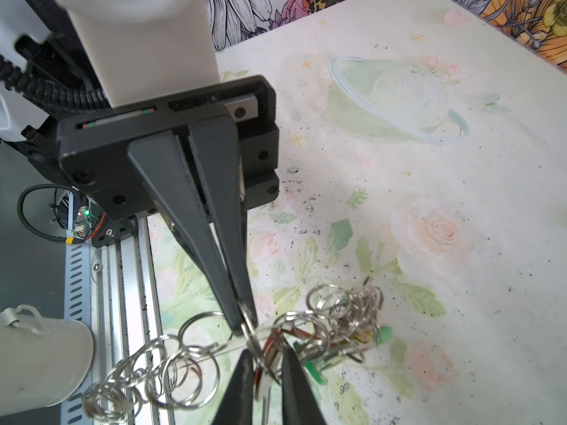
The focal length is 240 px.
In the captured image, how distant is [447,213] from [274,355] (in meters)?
0.333

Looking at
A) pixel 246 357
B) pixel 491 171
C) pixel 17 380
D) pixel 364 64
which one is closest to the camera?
pixel 246 357

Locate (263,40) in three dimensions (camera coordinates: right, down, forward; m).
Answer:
(-0.047, -0.361, 0.553)

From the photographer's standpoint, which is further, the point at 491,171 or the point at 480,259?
the point at 491,171

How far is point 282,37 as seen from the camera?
551 millimetres

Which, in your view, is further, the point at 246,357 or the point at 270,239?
the point at 270,239

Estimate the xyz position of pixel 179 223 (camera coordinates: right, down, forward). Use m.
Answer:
(-0.040, 0.004, 0.089)

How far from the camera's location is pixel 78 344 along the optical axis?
265 mm

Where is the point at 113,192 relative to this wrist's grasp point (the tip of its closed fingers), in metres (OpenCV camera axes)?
(-0.076, -0.064, 0.020)

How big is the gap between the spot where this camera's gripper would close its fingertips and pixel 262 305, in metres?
0.212

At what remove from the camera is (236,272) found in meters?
0.088

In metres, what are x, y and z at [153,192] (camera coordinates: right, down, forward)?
(-0.052, -0.007, 0.092)

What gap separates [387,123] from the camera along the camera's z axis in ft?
1.351

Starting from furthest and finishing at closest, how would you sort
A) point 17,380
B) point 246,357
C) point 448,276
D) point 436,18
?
1. point 436,18
2. point 448,276
3. point 17,380
4. point 246,357

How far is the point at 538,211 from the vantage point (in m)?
0.326

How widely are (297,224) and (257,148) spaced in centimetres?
21.2

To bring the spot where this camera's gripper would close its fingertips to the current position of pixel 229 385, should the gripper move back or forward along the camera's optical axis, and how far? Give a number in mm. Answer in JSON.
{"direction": "back", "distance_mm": 24}

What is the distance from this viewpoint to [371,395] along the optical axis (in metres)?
0.247

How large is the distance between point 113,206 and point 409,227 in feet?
1.082

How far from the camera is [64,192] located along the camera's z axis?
1.319ft

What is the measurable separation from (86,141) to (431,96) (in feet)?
1.623

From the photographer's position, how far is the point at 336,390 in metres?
0.251

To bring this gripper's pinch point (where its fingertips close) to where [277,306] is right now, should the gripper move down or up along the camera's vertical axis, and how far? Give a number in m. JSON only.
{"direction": "down", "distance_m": 0.056}

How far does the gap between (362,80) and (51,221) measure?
0.597 meters

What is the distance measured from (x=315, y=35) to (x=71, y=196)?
57.0cm

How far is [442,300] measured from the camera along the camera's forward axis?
28.5cm
